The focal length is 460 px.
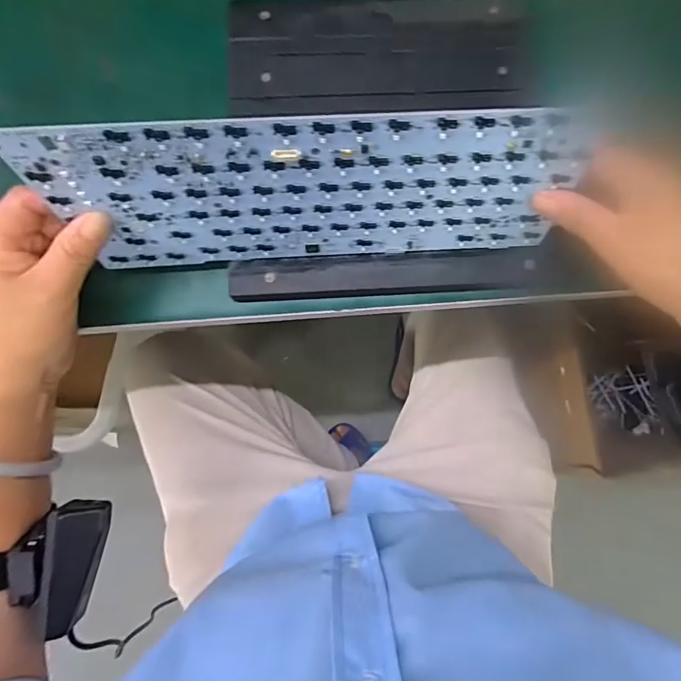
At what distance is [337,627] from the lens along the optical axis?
248 millimetres

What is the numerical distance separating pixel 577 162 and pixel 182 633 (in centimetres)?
35.5

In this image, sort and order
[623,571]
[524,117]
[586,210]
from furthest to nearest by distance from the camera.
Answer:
[623,571], [586,210], [524,117]

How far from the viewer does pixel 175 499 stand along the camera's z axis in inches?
20.46

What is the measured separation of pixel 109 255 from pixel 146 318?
0.173 ft

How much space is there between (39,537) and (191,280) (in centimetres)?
18.1

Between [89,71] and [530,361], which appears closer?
[89,71]

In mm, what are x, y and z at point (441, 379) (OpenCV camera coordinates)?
(124, 45, 547)

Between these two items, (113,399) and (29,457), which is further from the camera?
(113,399)

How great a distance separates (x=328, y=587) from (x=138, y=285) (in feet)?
0.790

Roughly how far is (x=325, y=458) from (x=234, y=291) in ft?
1.394

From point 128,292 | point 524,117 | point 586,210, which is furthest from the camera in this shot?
point 128,292

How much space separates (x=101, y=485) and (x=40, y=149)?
70.2cm

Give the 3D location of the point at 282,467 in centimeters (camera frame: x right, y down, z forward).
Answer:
(-6.1, 13.6, 51.4)

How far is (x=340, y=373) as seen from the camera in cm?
106.4

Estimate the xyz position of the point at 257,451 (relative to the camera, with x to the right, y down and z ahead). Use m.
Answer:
(-0.086, 0.116, 0.503)

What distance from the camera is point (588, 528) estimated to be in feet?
1.681

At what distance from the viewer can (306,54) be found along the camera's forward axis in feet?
1.168

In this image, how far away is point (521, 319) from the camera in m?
0.548

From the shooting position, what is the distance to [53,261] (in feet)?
0.901

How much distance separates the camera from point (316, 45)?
357 mm

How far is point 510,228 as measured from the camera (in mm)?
305

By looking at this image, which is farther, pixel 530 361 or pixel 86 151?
pixel 530 361
